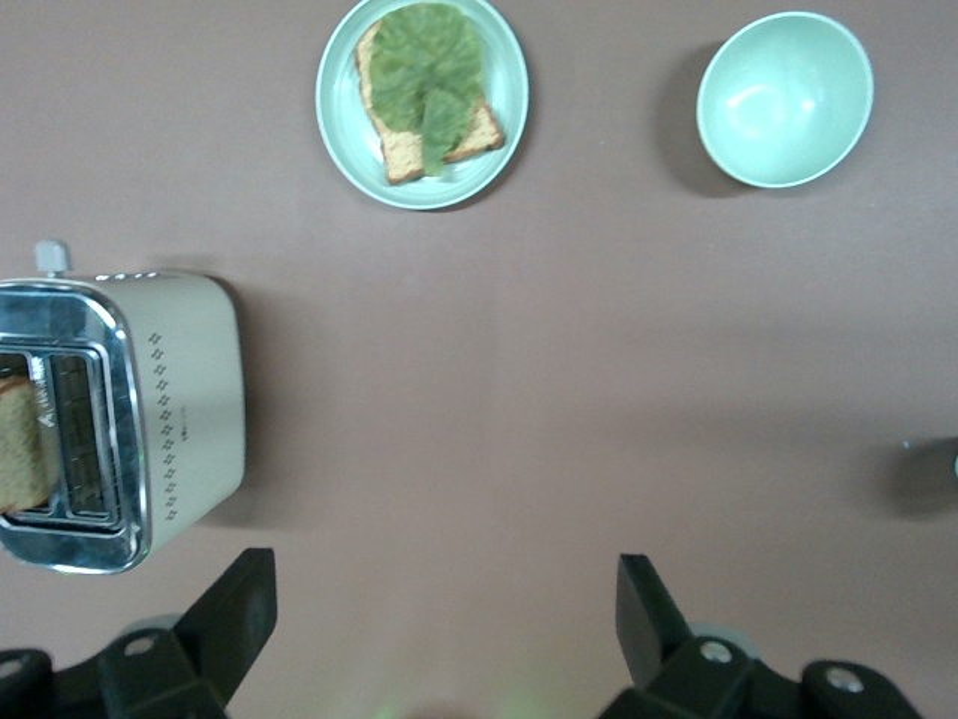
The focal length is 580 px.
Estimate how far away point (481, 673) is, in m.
0.670
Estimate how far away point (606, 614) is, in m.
0.637
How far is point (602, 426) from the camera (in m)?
0.596
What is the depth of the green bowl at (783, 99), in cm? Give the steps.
Actual span ≈ 14.0 cm
Edge pixels: (696, 100), (873, 100)
Span in pixels = 873 - 696 = 177 px
Depth = focal length * actual span / span in pixels = 580 * 14.0 / 177 = 45.9 cm
